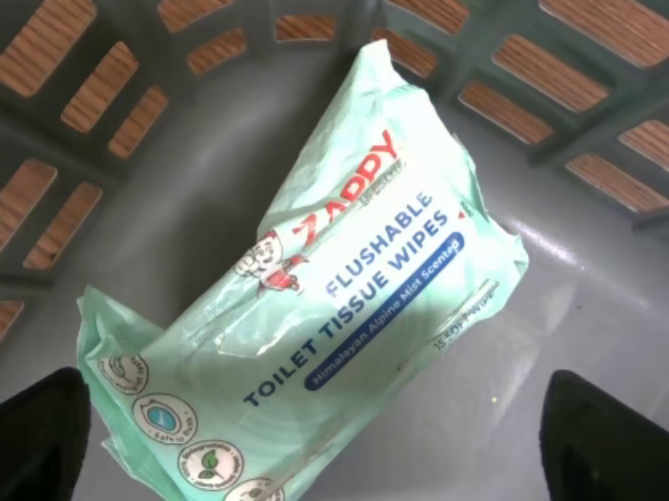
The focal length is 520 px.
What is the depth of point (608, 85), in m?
0.112
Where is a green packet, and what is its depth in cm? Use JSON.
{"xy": [237, 396], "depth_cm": 11.1}
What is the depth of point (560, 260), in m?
0.155
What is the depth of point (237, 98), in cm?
15.8
